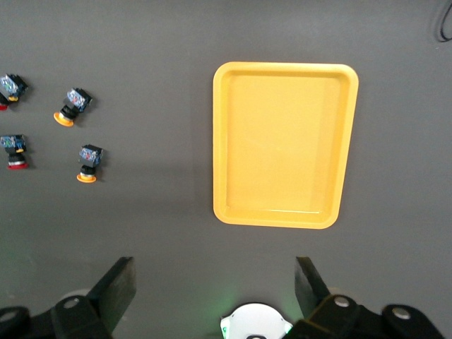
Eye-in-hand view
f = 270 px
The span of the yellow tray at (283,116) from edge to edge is 11 in.
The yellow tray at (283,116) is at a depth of 22 in.
